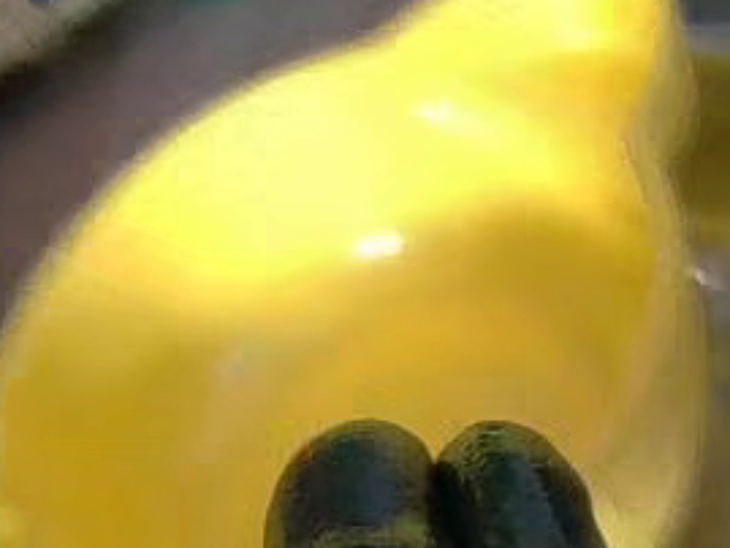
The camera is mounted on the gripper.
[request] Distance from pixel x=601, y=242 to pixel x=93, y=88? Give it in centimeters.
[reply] 19.8
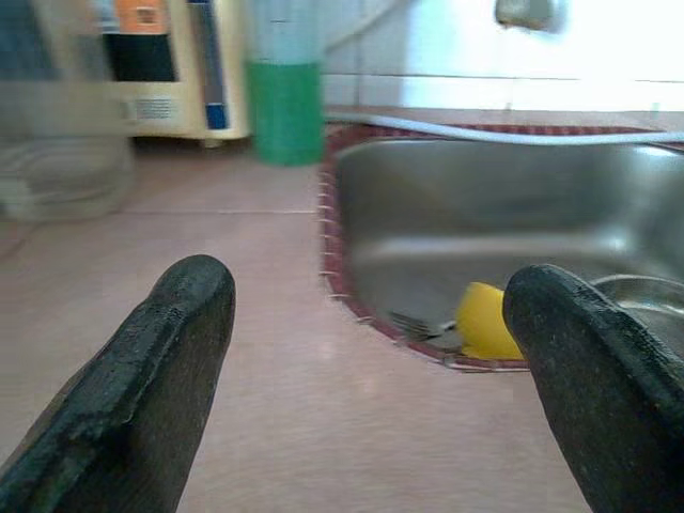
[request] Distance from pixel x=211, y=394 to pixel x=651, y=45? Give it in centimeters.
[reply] 65.2
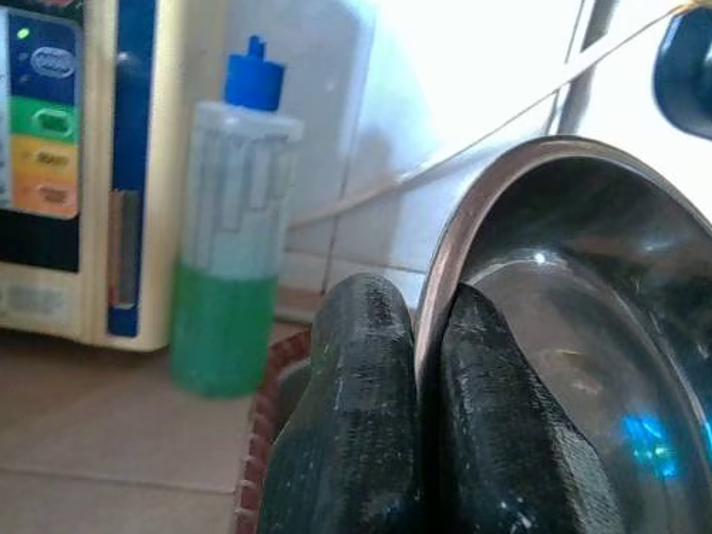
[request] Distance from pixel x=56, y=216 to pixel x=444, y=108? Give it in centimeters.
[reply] 32.1
